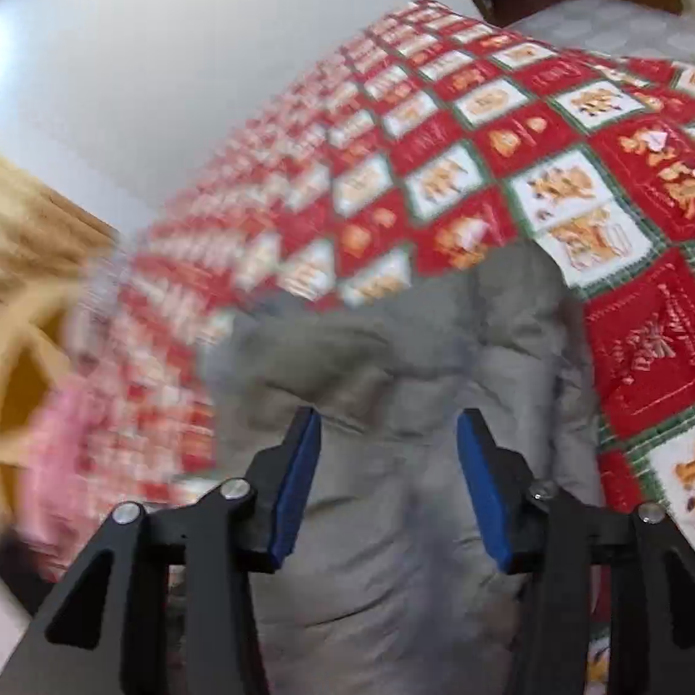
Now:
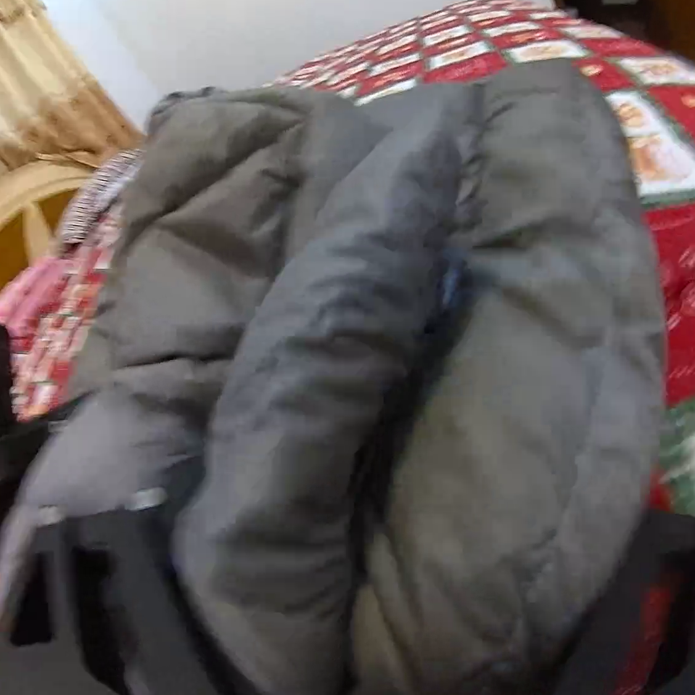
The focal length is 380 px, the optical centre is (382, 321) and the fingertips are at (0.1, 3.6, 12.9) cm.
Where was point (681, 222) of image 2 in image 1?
[627, 300]
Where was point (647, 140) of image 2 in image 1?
[597, 214]
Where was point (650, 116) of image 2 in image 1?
[596, 180]
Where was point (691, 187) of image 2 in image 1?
[634, 261]
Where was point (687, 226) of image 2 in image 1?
[632, 302]
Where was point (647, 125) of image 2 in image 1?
[595, 195]
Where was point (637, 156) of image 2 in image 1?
[591, 237]
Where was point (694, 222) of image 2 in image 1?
[637, 299]
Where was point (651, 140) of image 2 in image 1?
[600, 214]
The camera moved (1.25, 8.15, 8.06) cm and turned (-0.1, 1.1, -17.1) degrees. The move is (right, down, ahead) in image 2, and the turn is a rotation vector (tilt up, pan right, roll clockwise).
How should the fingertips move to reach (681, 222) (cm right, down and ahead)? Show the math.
In image 1: (627, 300)
Lens distortion: too large to triangulate
Estimated depth ≈ 13.2 cm
Right of the camera ≈ 14.0 cm
Down from the camera ≈ -4.6 cm
From the fingertips = (right, down, depth) − fingertips = (14.0, -4.6, 13.2) − (0.1, 3.6, 12.9) = (13.9, -8.2, 0.3) cm
Between the fingers? no
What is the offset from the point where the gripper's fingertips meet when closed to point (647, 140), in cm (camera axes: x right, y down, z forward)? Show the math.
In image 1: (597, 214)
Lens distortion: too large to triangulate
Estimated depth ≈ 17.2 cm
Right of the camera ≈ 16.4 cm
Down from the camera ≈ -11.3 cm
From the fingertips = (right, down, depth) − fingertips = (16.4, -11.3, 17.2) − (0.1, 3.6, 12.9) = (16.3, -14.9, 4.3) cm
Between the fingers? no
